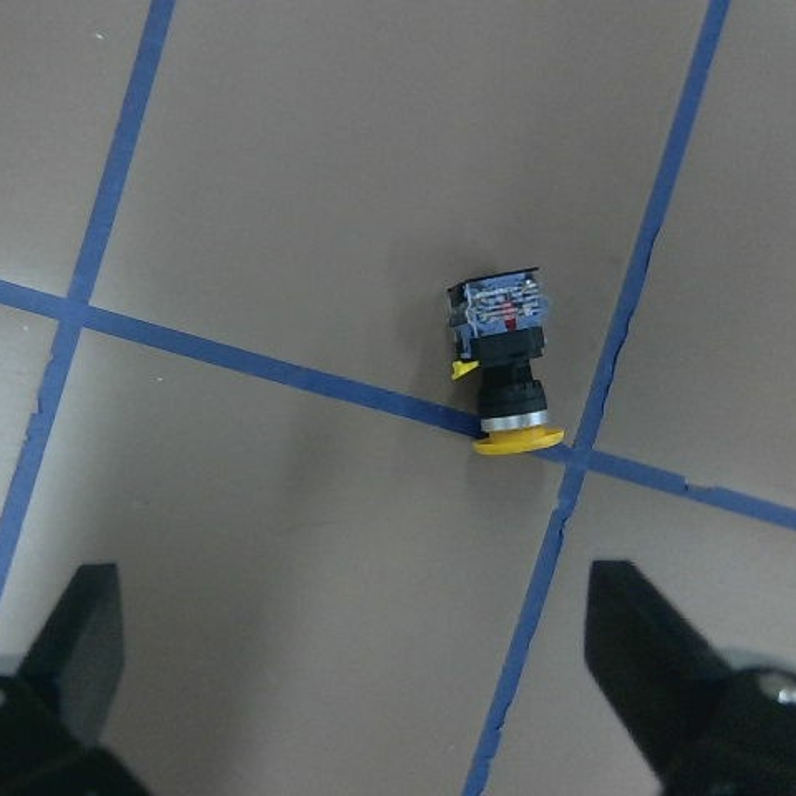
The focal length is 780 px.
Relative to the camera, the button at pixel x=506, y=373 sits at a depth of 0.327 metres.
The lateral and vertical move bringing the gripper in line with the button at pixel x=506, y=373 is 0.074 metres to the right and 0.012 metres up.
